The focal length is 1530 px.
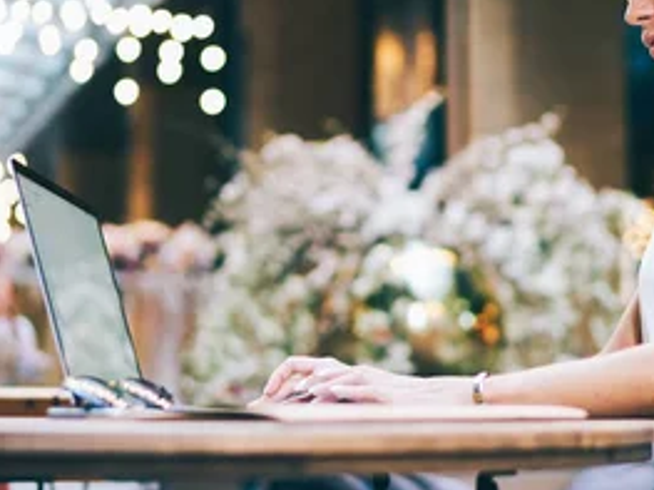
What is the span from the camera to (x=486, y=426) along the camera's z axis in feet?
3.88

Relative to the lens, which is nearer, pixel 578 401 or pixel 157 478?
pixel 157 478

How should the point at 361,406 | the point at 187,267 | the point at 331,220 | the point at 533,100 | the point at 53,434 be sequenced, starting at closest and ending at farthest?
the point at 53,434 → the point at 361,406 → the point at 331,220 → the point at 533,100 → the point at 187,267

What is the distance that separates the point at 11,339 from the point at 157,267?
6322 millimetres

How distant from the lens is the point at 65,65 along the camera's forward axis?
790 inches

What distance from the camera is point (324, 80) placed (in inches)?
593

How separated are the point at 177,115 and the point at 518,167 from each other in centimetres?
1166

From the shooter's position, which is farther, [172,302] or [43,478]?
[172,302]

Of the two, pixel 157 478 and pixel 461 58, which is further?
pixel 461 58

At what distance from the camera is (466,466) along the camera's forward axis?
3.89 feet

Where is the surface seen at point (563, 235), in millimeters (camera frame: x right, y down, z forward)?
(1160, -49, 7485)

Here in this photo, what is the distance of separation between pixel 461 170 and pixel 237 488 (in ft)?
10.5

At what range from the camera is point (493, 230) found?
7.48m

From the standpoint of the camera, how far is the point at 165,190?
1897 centimetres

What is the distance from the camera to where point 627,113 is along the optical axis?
34.6 feet

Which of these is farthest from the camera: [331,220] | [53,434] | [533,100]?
[533,100]

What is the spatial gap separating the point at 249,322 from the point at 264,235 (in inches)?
17.6

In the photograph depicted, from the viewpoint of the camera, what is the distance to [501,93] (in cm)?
1013

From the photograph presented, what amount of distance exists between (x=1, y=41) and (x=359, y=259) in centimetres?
658

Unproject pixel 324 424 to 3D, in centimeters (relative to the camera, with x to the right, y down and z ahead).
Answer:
(0, 14, 121)

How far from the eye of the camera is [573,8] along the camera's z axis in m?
10.3

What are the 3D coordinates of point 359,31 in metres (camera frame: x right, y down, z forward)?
(0.32, -2.11, 14.97)

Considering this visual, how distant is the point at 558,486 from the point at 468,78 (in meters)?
4.88
